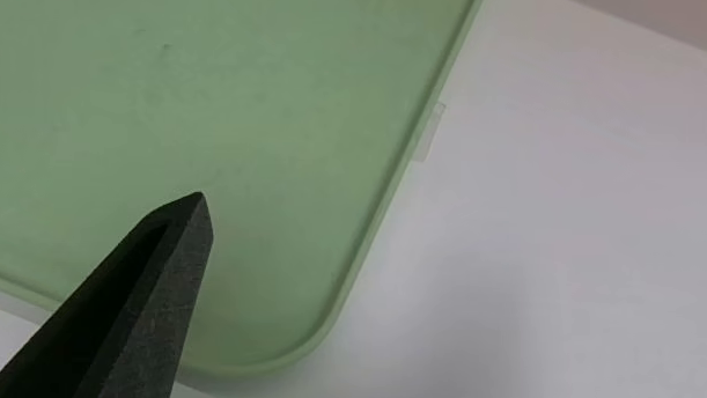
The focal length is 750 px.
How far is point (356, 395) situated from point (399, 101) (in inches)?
4.78

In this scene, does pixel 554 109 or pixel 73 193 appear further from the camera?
pixel 554 109

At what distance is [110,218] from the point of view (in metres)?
0.27

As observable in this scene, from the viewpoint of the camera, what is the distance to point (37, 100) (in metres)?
0.30

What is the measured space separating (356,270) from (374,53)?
0.329ft

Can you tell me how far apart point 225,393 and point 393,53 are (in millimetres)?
155

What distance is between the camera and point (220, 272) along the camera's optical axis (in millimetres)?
265

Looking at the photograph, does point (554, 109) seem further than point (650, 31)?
No

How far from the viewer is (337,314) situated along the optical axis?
0.26 meters

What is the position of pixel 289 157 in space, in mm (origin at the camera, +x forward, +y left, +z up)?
(290, 23, 15)

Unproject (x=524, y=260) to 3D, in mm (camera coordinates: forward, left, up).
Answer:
(275, -64, -23)

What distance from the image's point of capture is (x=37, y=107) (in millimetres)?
294

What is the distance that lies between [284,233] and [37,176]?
3.52 inches

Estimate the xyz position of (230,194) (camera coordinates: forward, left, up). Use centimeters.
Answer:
(28.0, 4.4, 0.1)

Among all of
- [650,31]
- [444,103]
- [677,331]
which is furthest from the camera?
[650,31]

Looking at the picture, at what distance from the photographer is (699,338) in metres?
0.26

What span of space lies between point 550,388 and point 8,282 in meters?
0.18

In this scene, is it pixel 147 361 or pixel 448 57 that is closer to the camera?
pixel 147 361

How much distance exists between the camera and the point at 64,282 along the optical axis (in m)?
0.26

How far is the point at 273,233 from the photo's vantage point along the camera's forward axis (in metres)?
0.27

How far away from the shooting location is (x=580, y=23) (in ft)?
1.11

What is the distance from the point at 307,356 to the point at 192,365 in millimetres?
37

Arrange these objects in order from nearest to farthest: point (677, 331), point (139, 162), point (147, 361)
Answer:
point (147, 361)
point (677, 331)
point (139, 162)
